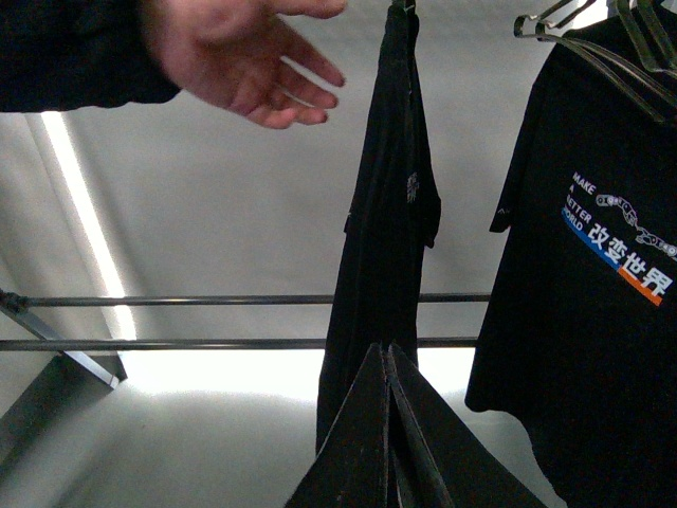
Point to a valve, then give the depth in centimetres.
can't see any valve
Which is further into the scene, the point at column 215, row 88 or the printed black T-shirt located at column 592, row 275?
printed black T-shirt located at column 592, row 275
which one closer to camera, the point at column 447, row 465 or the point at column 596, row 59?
point at column 447, row 465
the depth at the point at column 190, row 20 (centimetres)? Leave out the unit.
26.1
